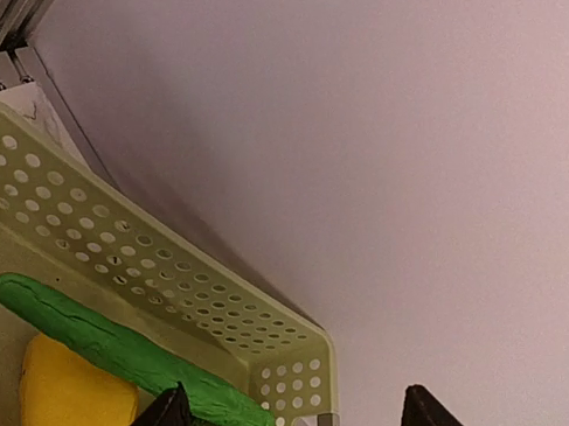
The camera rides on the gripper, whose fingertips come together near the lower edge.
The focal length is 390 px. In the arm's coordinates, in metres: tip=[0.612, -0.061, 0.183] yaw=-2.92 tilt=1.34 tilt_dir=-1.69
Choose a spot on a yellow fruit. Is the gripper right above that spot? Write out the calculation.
Yellow fruit: pixel (77, 406)
Where the gripper would land: (83, 422)
Offset right in the image ≈ -0.005 m
Offset up in the image ≈ 0.006 m
Image right, in the arm's axes = (cos(yaw), sin(yaw)) = (cos(-2.92), sin(-2.92)) = (-0.976, -0.220)
Image up, in the arm's axes = (-sin(yaw), cos(yaw)) = (0.220, -0.976)
Move = offset right × image right + offset up × image up = -0.005 × (-0.976, -0.220) + 0.006 × (0.220, -0.976) = (0.006, -0.005) m
Target = tip + move = (0.612, -0.061) + (0.006, -0.005) = (0.618, -0.066) m
Distance to move = √(0.006² + (-0.005)²) = 0.008 m
Lined up (within 0.02 m)? 0.008 < 0.02, so yes
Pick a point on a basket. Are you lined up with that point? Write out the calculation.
Basket: pixel (5, 202)
Where the gripper would land: (83, 422)
Offset right in the image ≈ -0.071 m
Offset up in the image ≈ 0.100 m
Image right, in the arm's axes = (cos(yaw), sin(yaw)) = (cos(-2.92), sin(-2.92)) = (-0.976, -0.220)
Image up, in the arm's axes = (-sin(yaw), cos(yaw)) = (0.220, -0.976)
Move = offset right × image right + offset up × image up = -0.071 × (-0.976, -0.220) + 0.100 × (0.220, -0.976) = (0.091, -0.082) m
Target = tip + move = (0.612, -0.061) + (0.091, -0.082) = (0.703, -0.143) m
Distance to move = √(0.091² + (-0.082)²) = 0.122 m
Lined up (within 0.02 m)? 0.122 ≥ 0.02, so no
